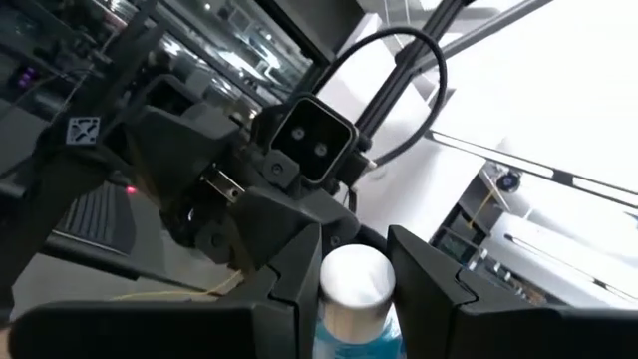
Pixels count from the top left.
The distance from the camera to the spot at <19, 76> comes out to 252 cm.
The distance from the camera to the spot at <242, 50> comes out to 336 cm.
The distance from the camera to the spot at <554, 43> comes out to 213 cm.
